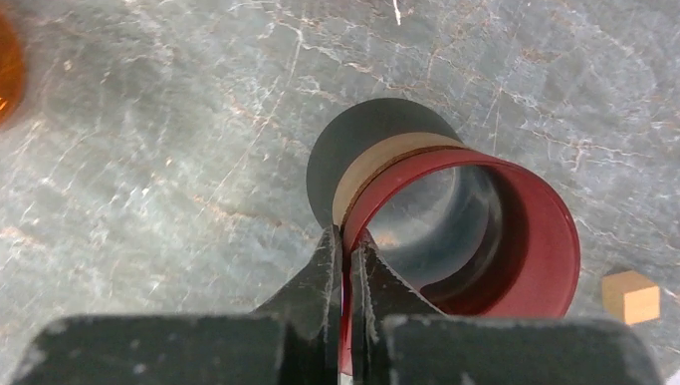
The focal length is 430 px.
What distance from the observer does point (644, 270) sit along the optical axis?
305 millimetres

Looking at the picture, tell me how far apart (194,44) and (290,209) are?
0.111 m

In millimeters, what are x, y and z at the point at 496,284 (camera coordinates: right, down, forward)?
(62, 36, 167)

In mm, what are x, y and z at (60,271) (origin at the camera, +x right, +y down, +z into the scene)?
(-174, 49, 271)

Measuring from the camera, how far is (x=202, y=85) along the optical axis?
24.9 centimetres

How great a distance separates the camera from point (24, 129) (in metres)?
0.248

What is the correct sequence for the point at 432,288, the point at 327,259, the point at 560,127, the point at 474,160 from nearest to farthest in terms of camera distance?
the point at 327,259 < the point at 474,160 < the point at 432,288 < the point at 560,127

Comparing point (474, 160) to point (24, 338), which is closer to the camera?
point (474, 160)

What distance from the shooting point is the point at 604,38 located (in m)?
0.259

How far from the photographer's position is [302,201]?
0.271 m

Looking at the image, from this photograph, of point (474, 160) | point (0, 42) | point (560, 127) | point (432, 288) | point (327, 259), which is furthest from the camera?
point (560, 127)

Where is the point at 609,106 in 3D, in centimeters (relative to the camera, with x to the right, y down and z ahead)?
(17.5, -5.6, 27.0)

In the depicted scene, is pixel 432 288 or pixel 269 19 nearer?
pixel 432 288

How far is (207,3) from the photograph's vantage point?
237 mm

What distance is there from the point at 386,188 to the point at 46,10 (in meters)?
0.222

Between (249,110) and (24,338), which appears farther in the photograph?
(24,338)

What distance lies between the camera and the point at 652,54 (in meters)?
0.263

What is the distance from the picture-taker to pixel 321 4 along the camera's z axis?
24.2cm

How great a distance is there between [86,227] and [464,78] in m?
0.248

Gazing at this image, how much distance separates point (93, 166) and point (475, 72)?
23.5cm

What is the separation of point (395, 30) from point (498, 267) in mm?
150

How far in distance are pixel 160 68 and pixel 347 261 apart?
18.4 cm

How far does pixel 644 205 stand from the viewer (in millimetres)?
291
